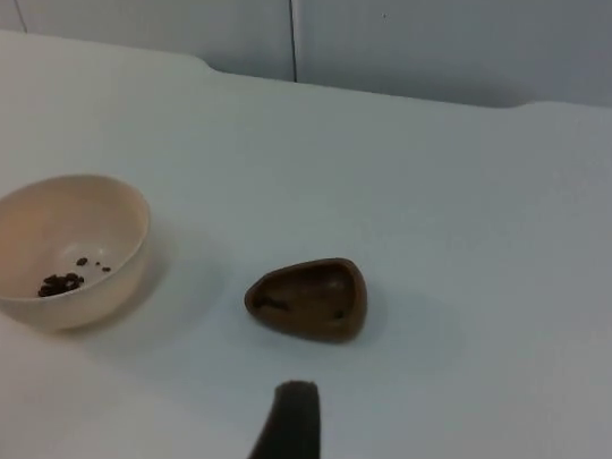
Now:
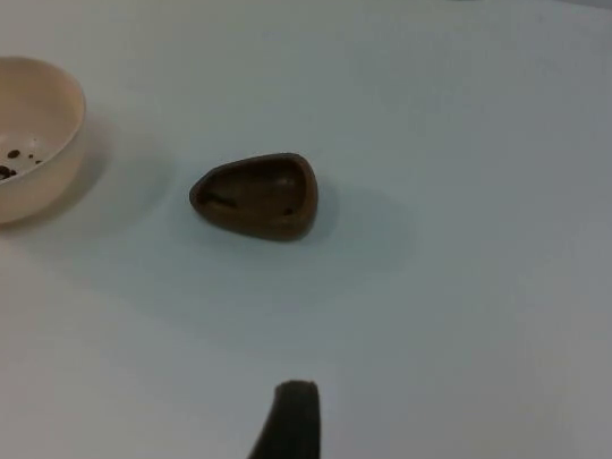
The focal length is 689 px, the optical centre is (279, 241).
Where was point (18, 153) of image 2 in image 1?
[86, 261]
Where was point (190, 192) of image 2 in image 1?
[246, 295]
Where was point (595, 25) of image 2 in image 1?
out of view
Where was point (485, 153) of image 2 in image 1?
[529, 255]
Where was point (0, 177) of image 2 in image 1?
[69, 283]
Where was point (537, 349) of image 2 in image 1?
[591, 454]
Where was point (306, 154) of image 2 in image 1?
[354, 258]
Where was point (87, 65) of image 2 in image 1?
[149, 176]
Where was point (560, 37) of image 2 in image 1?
[596, 142]
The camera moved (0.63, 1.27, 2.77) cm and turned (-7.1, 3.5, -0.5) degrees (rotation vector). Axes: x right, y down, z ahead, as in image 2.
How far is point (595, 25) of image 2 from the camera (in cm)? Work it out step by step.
Match in image 1: out of view, so can't triangulate
Depth ~ 66.9 cm
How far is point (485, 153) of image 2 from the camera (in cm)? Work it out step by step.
Match in image 1: (529, 255)
Lens distortion: small
Without the rotation = (529, 255) rotated by (7.1, -3.5, 0.5) degrees = (484, 172)
Disparity in y = 172 - 153 = 19 px
Pixels from centre = 172 - 241 = -69 px
Depth = (focal length * move down - pixels from centre * move ahead) / disparity = (689 * 1.27 - (-69) * 2.77) / 19 = (875.03 - (-191.13)) / 19 = 1066.16 / 19 = 56.1 cm
